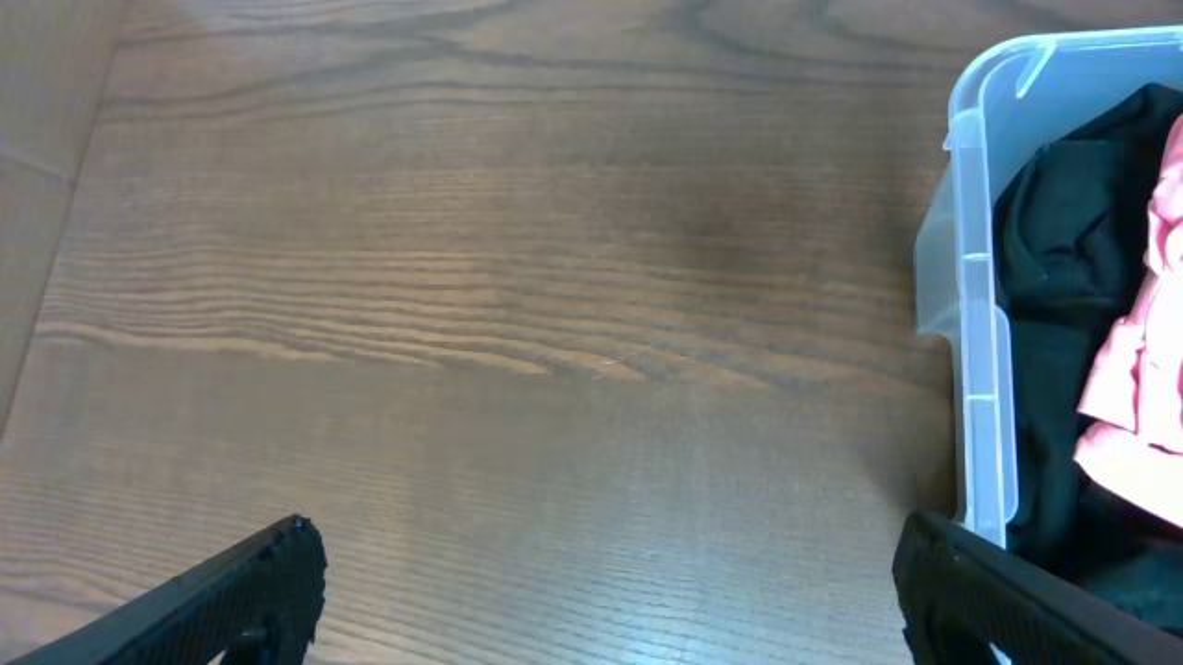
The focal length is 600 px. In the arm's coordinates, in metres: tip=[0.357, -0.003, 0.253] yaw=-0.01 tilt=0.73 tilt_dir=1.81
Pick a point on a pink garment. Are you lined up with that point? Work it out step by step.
Pink garment: at (1132, 444)
Going straight down, the gripper lands at: (690, 502)
Gap right in the image ≈ 0.174 m
Gap up in the image ≈ 0.027 m
Image right, in the arm's axes = (cos(yaw), sin(yaw)) = (cos(-0.01), sin(-0.01)) = (1.000, -0.010)
Image up, in the arm's axes = (-sin(yaw), cos(yaw)) = (0.010, 1.000)
Move = gap right × image right + gap up × image up = 0.174 × (1.000, -0.010) + 0.027 × (0.010, 1.000) = (0.174, 0.025) m
Target = tip + move = (0.357, -0.003) + (0.174, 0.025) = (0.531, 0.022) m
Length of the move = √(0.174² + 0.025²) = 0.176 m
Lined up (within 0.02 m)? 0.176 ≥ 0.02, so no
